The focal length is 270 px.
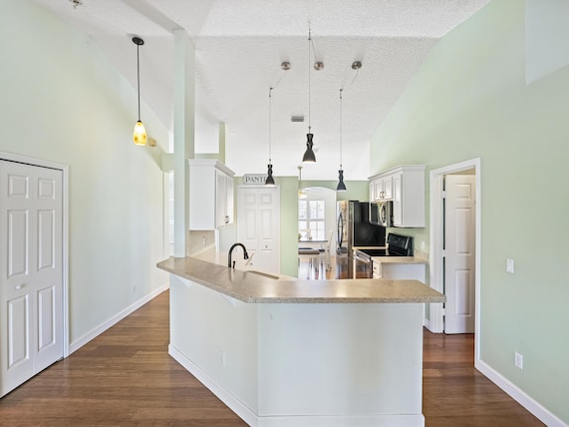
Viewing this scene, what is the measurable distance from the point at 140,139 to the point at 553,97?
150 inches

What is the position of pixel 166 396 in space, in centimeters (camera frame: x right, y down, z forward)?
(-99, 153, 224)

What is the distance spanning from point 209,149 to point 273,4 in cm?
384

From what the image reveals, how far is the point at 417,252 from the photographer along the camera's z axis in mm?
3935

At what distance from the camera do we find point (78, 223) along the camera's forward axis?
3.03 meters

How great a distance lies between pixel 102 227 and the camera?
3.43 m

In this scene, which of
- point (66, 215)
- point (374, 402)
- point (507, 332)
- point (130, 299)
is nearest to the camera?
point (374, 402)

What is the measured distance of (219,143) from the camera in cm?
486

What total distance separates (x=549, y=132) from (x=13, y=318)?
4.56 meters

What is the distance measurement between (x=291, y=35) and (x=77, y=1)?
206 cm

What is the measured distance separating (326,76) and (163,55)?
83.1 inches

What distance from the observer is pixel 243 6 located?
8.44ft

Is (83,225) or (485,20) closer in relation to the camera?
(485,20)

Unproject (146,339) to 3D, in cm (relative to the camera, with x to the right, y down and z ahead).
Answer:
(-167, 153, 325)

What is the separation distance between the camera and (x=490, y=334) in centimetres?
250

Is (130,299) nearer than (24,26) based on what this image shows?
No

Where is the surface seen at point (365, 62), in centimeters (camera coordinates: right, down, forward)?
(106, -199, 352)

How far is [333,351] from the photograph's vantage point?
185 cm

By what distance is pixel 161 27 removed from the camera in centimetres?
276

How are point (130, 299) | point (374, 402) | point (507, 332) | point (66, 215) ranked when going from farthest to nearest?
point (130, 299) → point (66, 215) → point (507, 332) → point (374, 402)

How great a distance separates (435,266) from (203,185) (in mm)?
3106

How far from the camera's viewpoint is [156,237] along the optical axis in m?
4.90
